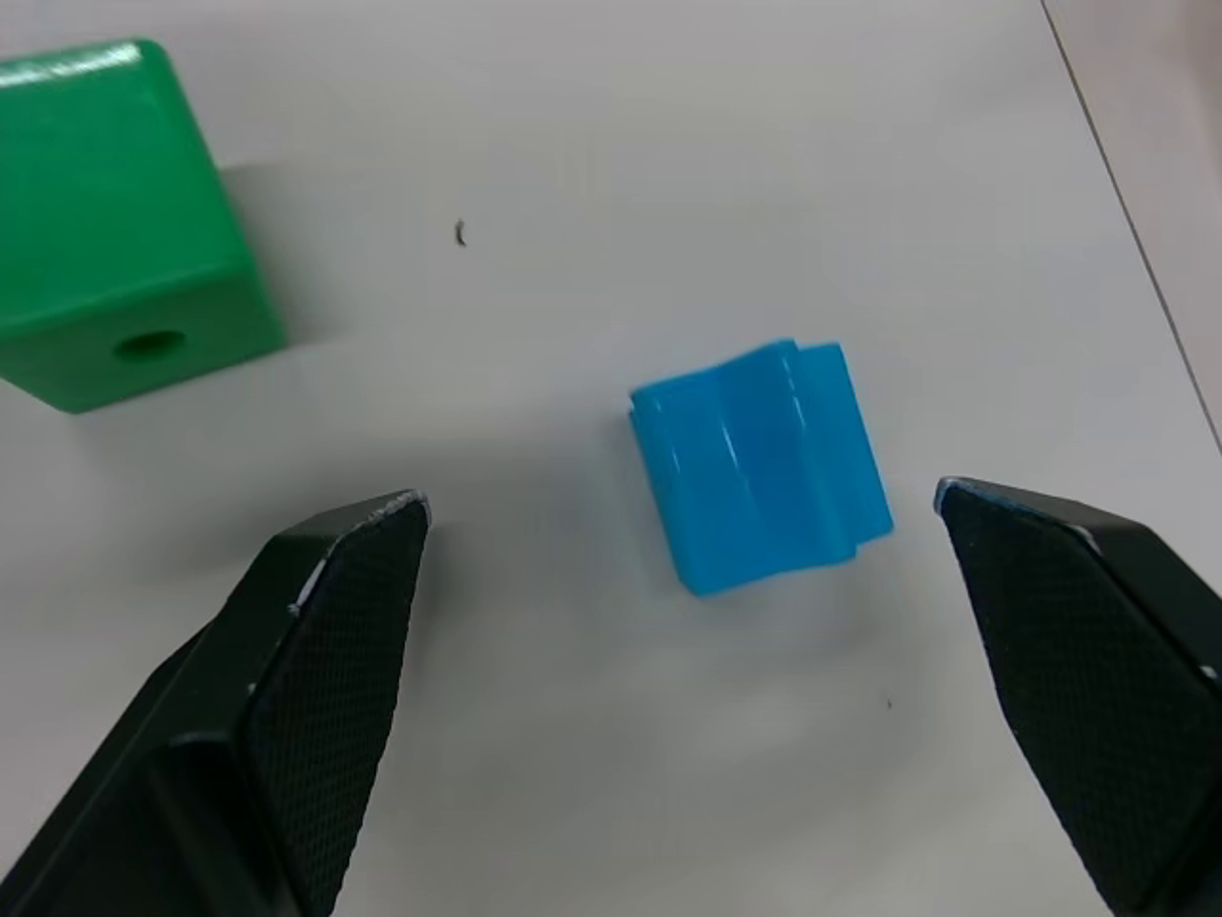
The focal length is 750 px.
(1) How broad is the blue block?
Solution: 0.032 meters
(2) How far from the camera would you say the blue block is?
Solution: 0.102 meters
